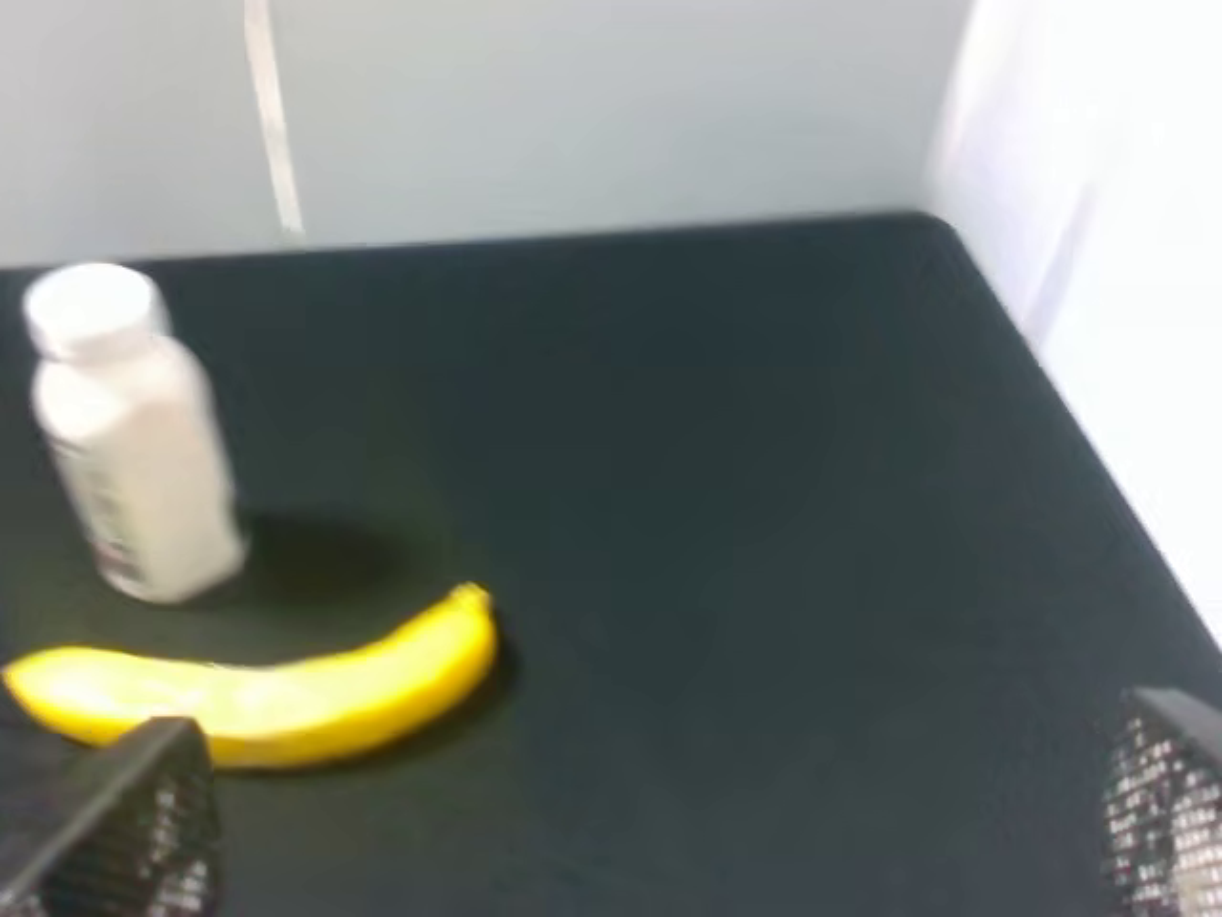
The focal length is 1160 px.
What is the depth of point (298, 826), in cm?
43.9
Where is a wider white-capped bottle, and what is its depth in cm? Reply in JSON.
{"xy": [121, 390], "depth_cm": 43.4}
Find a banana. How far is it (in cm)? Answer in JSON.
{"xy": [329, 707], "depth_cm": 44.4}
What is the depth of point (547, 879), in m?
0.43
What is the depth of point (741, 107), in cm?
72.8
